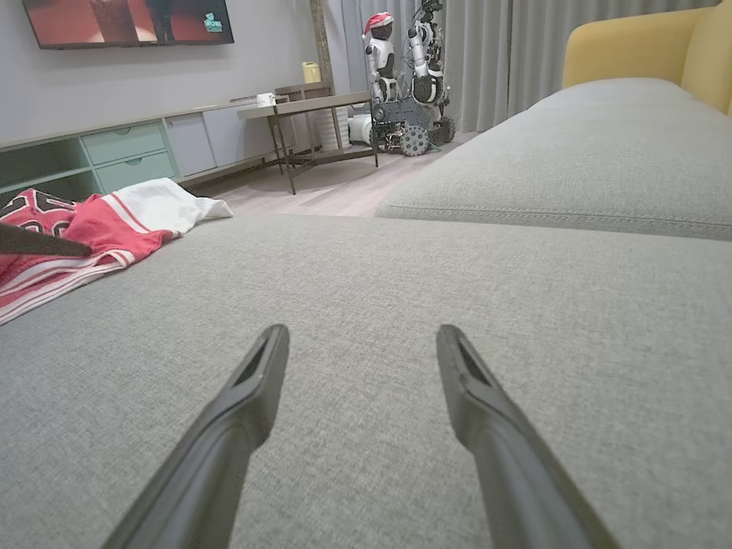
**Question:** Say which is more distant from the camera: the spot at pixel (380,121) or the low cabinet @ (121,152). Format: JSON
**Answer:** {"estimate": "spot at pixel (380,121)"}

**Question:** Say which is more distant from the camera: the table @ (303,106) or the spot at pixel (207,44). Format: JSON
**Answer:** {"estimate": "spot at pixel (207,44)"}

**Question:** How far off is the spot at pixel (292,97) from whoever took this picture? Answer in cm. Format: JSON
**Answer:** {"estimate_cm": 292.8}

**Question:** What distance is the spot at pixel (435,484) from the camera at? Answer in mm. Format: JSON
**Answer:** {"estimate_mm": 101}

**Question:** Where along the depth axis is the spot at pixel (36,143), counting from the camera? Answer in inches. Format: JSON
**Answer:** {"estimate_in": 64.1}

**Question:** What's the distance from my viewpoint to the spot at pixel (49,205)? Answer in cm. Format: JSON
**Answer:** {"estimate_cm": 37.2}

